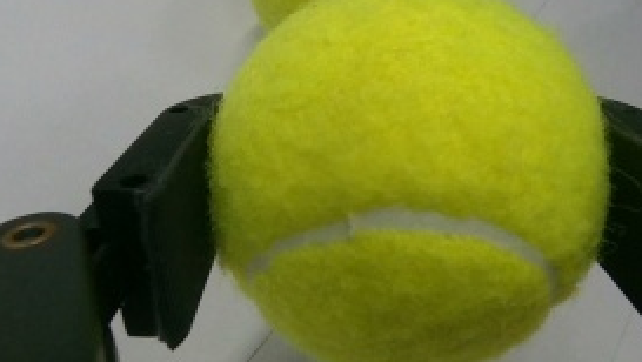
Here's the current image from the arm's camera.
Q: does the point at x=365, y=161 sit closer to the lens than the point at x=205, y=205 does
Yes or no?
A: Yes
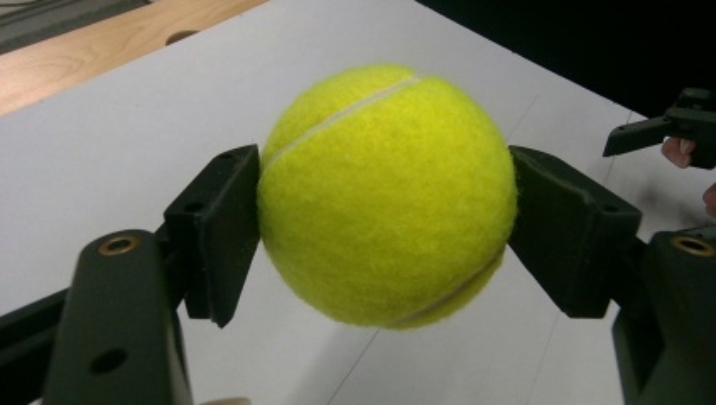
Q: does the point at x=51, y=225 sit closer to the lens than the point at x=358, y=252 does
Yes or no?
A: No
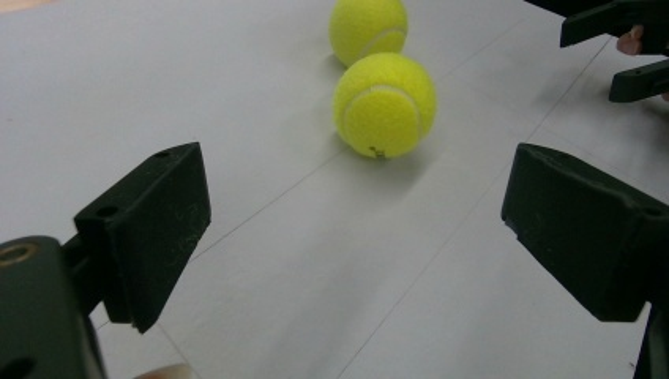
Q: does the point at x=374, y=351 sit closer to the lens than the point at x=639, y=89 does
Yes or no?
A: Yes
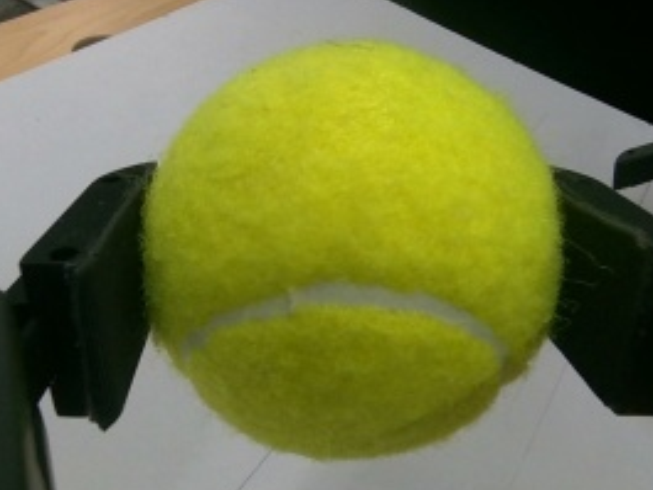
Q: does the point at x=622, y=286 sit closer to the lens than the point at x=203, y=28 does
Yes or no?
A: Yes
